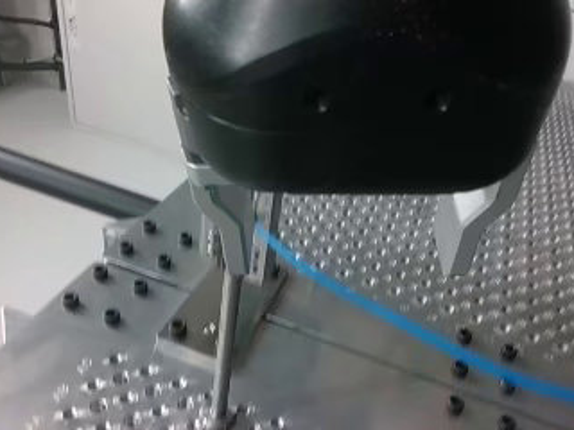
From where this photo was taken, how far away is pixel <483, 328>? [centimeters] Roughly is fine.
About 38 centimeters.
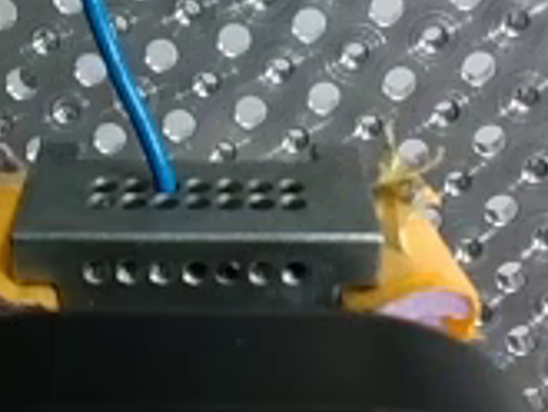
From where this photo was taken, how far away is the grey perforated block connector seen at <194, 230>? [centimeters] Roughly is fine.
About 12 centimeters.
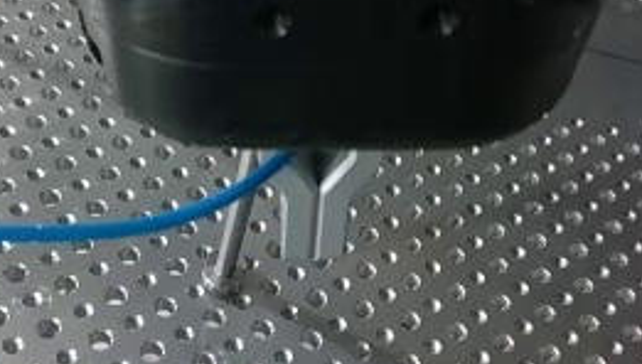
From where this photo was taken, how far away is pixel <156, 303>? [centimeters] Roughly is fine.
About 29 centimeters.
